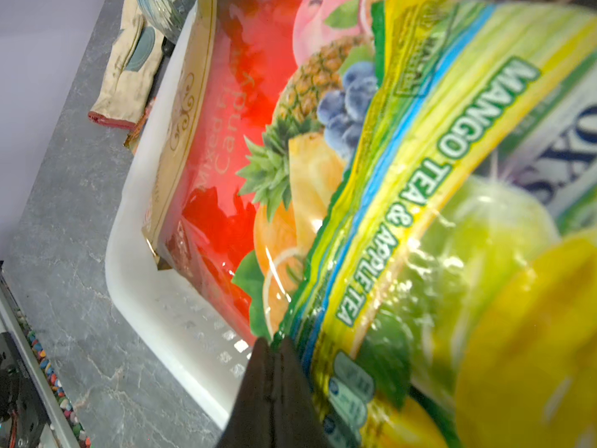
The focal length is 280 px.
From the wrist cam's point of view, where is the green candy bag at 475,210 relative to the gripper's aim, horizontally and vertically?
43 millimeters to the right and 58 millimeters up to line up with the green candy bag at 475,210.

